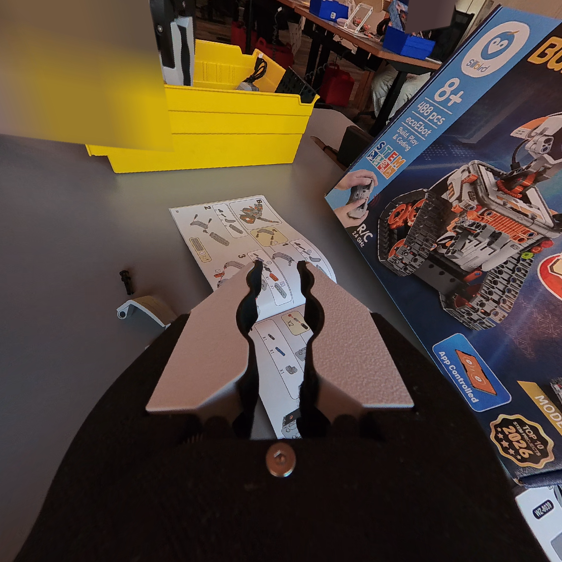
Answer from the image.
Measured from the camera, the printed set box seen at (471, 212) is 206 mm away.
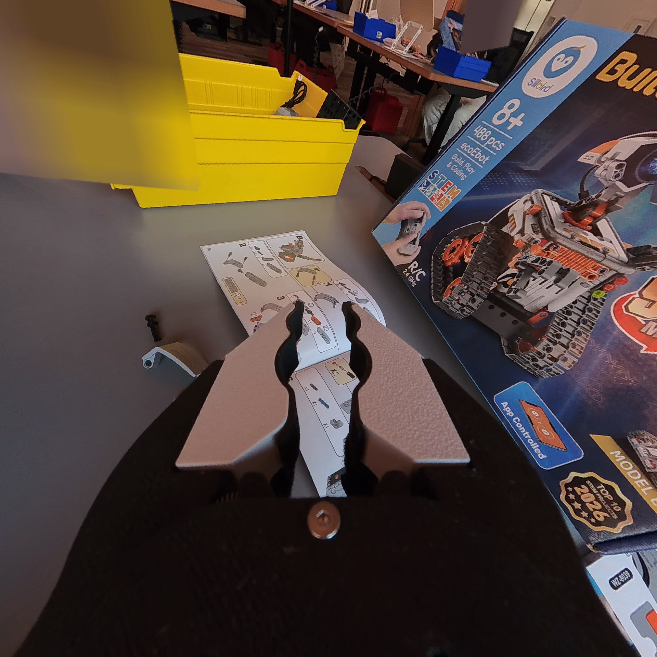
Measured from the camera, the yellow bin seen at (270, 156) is 331 mm away.
